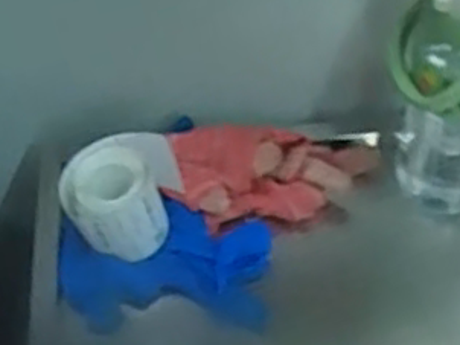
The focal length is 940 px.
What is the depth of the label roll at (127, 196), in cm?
71.8
